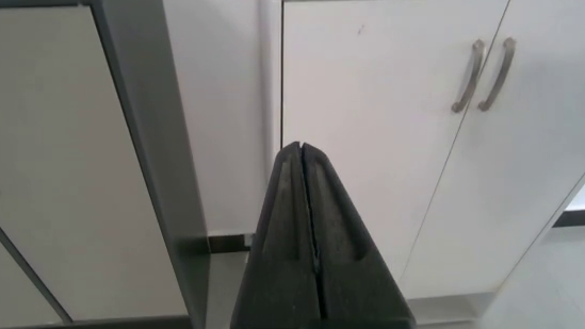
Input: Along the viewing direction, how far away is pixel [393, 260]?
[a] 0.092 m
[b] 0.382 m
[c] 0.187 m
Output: b
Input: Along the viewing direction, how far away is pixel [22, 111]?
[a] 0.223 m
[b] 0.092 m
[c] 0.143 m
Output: a
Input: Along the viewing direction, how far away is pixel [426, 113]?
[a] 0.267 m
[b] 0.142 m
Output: a
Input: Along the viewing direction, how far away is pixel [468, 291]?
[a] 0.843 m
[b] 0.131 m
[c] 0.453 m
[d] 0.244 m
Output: c
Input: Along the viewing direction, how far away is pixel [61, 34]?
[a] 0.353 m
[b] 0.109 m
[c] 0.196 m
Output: c
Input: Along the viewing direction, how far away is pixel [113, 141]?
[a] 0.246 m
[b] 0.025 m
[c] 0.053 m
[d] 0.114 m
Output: a
